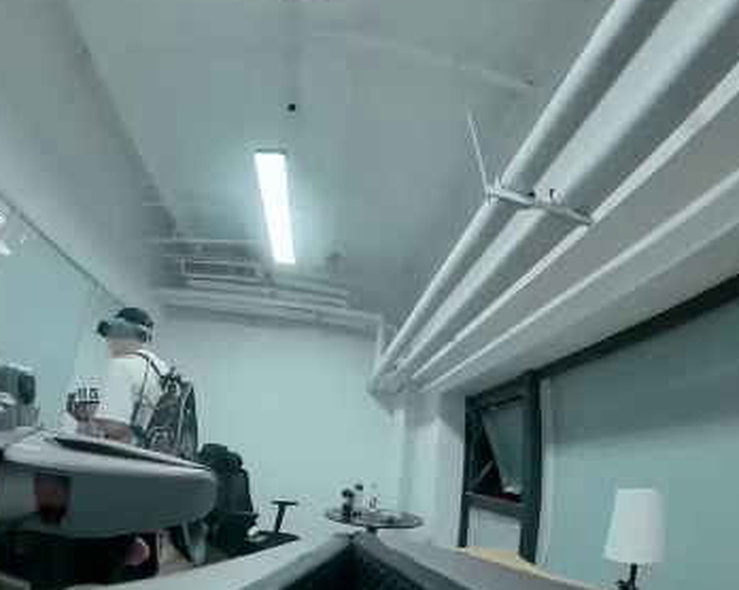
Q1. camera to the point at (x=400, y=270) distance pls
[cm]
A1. Maybe 377.1 centimeters.

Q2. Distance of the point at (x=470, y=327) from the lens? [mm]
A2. 2088 millimeters, roughly.

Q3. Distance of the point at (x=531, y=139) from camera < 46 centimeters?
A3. No

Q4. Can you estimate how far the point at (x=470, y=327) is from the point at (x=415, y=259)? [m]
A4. Just about 1.595 meters.

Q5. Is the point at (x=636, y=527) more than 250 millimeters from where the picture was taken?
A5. Yes

